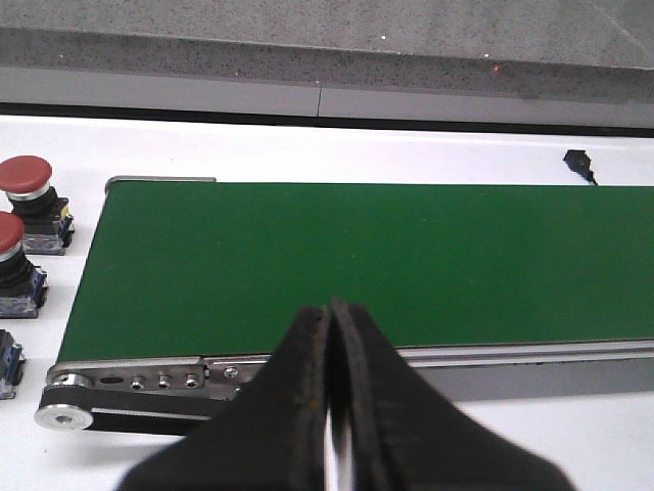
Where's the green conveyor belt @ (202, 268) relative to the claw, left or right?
left

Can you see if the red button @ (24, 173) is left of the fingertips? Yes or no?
Yes.

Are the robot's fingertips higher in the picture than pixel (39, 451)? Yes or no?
Yes.

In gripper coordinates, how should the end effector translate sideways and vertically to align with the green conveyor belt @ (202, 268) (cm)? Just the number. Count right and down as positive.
[-7.8, 7.0]

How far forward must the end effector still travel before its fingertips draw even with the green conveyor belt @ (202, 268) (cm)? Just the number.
20.1

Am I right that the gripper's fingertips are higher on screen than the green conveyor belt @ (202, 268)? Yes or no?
No.

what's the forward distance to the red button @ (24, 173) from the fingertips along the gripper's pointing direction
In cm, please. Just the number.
25.7

